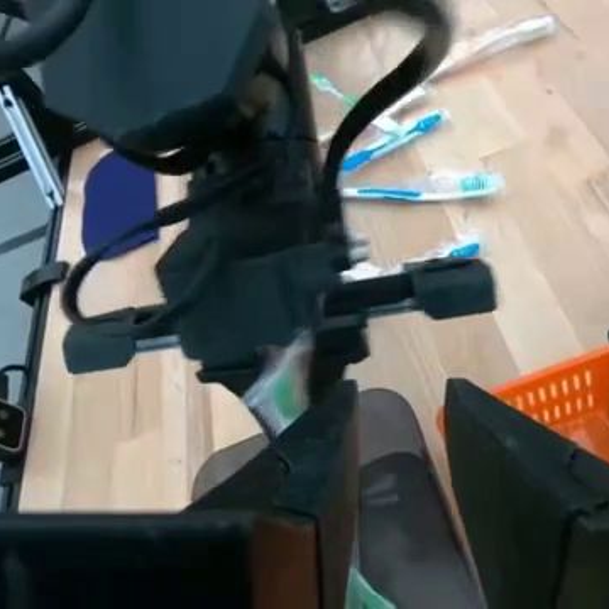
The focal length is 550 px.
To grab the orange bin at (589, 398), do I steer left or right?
Right for the orange bin at (589, 398).
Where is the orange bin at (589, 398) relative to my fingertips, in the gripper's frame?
You'd move 136mm to the right, 111mm down and 191mm forward.
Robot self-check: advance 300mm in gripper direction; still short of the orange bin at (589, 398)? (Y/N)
N.
